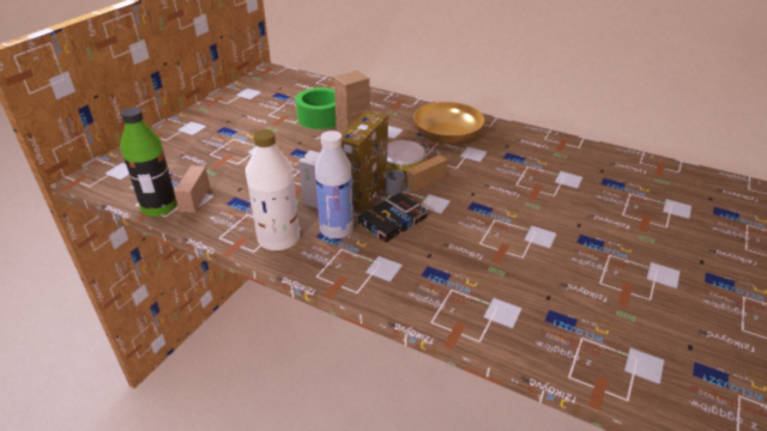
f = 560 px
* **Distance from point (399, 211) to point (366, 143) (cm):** 13
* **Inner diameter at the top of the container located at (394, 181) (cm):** 3
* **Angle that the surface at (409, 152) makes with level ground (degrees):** 0
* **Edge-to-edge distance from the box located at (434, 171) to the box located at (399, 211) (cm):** 4
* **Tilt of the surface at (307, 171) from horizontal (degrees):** 90
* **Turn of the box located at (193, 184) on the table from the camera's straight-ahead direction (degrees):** 5
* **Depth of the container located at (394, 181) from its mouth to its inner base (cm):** 3
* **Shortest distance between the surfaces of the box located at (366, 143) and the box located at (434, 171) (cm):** 4
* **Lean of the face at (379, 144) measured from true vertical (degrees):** 0
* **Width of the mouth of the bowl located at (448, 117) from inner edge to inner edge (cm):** 14
